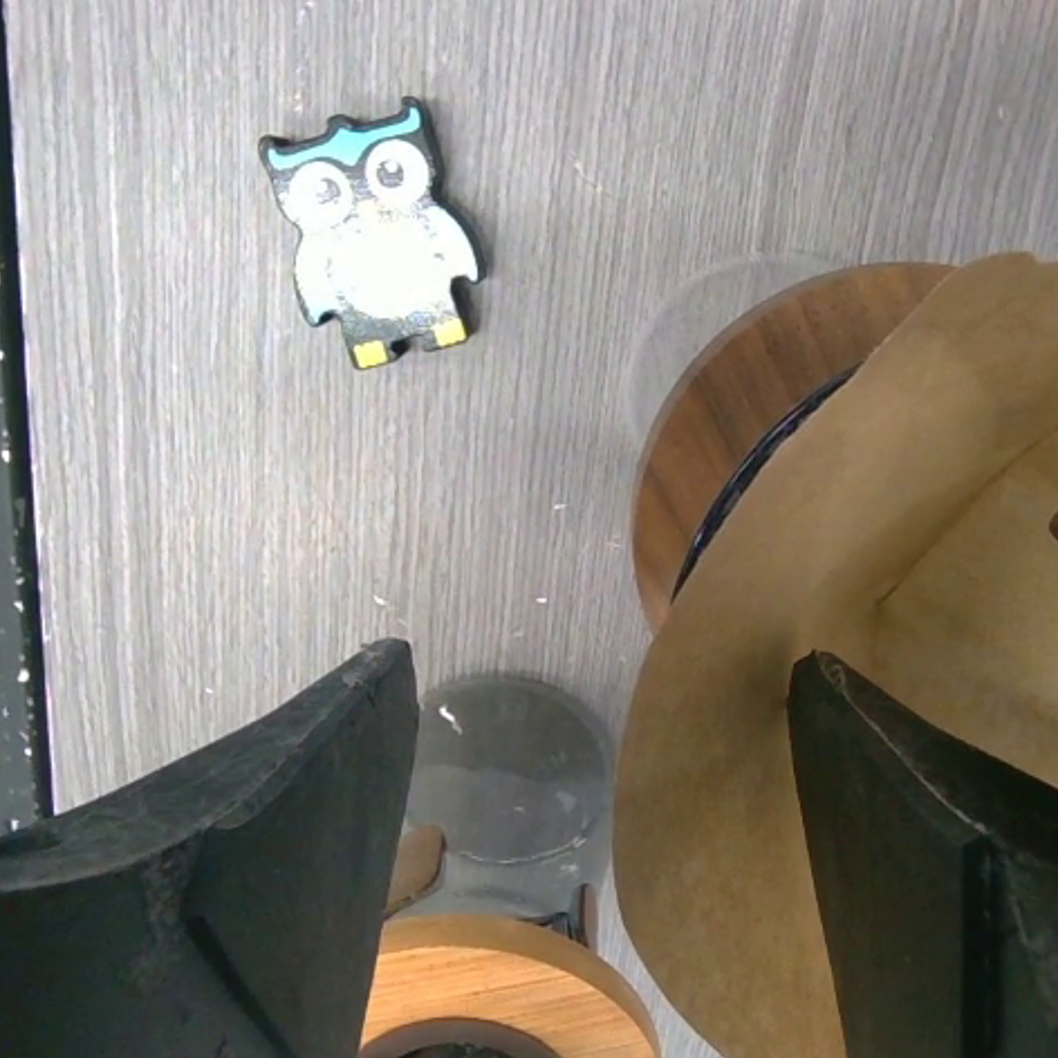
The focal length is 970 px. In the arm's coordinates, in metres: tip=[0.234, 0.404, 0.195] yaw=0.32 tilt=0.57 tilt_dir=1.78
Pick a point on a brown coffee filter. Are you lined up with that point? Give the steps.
Brown coffee filter: at (886, 559)
Spot straight below the gripper: (572, 438)
Gap right in the picture ≈ 0.043 m
Gap up in the picture ≈ 0.017 m (as if seen from straight overhead; perspective puts the point's pixel below the landing spot)
Picture right, in the arm's axes = (cos(yaw), sin(yaw)) = (cos(0.32), sin(0.32)) = (0.949, 0.315)
Picture up, in the arm's axes = (-sin(yaw), cos(yaw)) = (-0.315, 0.949)
Move = gap right × picture right + gap up × picture up = 0.043 × (0.949, 0.315) + 0.017 × (-0.315, 0.949) = (0.035, 0.030) m
Target = tip + move = (0.234, 0.404) + (0.035, 0.030) = (0.269, 0.434) m
Distance to move = √(0.035² + 0.030²) = 0.046 m
Lined up (within 0.02 m)? 0.046 ≥ 0.02, so no
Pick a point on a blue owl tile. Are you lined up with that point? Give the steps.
Blue owl tile: at (384, 252)
Spot straight below the gripper: (572, 438)
Gap right in the picture ≈ -0.055 m
Gap up in the picture ≈ 0.060 m
Picture right, in the arm's axes = (cos(yaw), sin(yaw)) = (cos(0.32), sin(0.32)) = (0.949, 0.315)
Picture up, in the arm's axes = (-sin(yaw), cos(yaw)) = (-0.315, 0.949)
Move = gap right × picture right + gap up × picture up = -0.055 × (0.949, 0.315) + 0.060 × (-0.315, 0.949) = (-0.071, 0.040) m
Target = tip + move = (0.234, 0.404) + (-0.071, 0.040) = (0.163, 0.444) m
Distance to move = √((-0.071)² + 0.040²) = 0.081 m
Lined up (within 0.02 m)? 0.081 ≥ 0.02, so no
